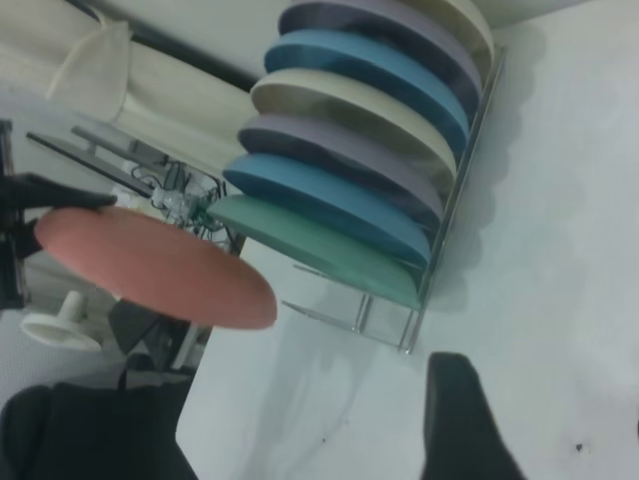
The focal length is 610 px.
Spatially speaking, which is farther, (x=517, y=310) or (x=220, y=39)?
(x=220, y=39)

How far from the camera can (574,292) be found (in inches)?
15.73

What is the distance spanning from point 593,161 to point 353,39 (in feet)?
0.607

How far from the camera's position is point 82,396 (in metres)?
2.105

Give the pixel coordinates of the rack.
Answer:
(432, 263)

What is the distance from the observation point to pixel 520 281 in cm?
44.1

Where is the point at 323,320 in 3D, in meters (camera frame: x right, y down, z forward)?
(0.011, 0.081, 0.652)

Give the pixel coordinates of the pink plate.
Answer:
(150,264)

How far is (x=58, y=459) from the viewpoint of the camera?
1.820 m

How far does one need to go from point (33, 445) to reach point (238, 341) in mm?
1361

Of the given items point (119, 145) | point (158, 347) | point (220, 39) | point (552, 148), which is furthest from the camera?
point (119, 145)

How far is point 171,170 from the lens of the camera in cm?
215.5

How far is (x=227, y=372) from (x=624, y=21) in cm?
61.5

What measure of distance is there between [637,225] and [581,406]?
11.6 cm

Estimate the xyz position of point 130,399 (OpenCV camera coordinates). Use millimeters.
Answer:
(-634, 533, 2111)

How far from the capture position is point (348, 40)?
16.57 inches

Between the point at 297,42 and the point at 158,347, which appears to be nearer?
the point at 297,42

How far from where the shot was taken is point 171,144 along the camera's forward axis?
1011 millimetres

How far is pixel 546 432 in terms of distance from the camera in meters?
0.384
